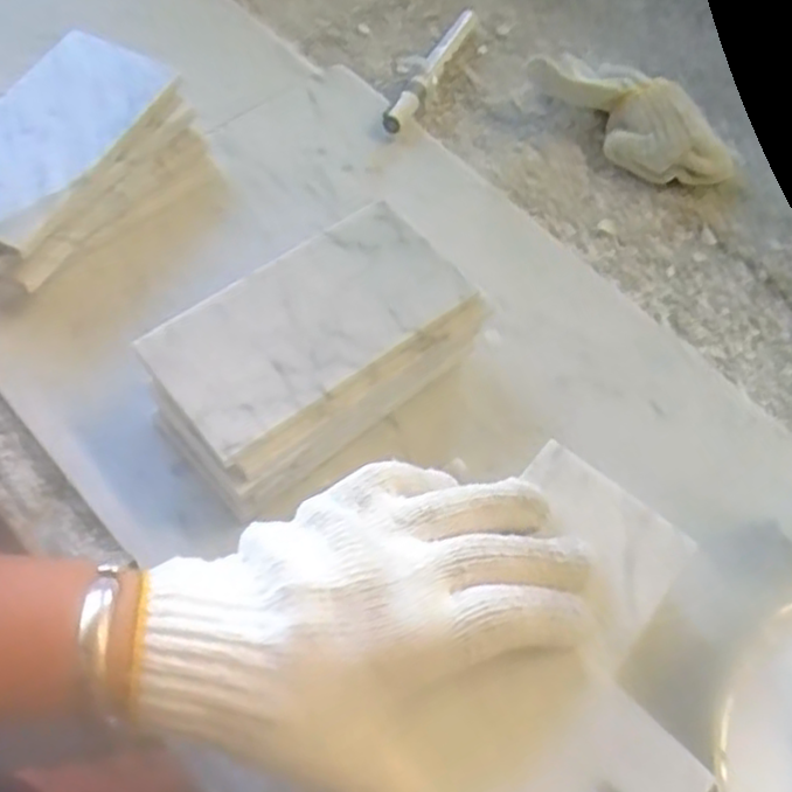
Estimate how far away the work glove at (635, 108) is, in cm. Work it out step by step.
Edges: (530, 61), (733, 173)
Physical span across the line of sight: about 14.9 cm
Span in the image = sqrt((733 - 530)^2 + (173 - 61)^2) = 232 px
Focal length: about 830 px
Distance = focal length * physical span / span in the image = 830 * 14.9 / 232 = 53.3 cm
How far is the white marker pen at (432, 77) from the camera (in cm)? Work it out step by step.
Edges: (474, 12), (387, 131)
Physical span across the line of sight: about 9.8 cm
Span in the image = sqrt((474 - 387)^2 + (131 - 12)^2) = 147 px
Distance = focal length * physical span / span in the image = 830 * 9.8 / 147 = 55.3 cm
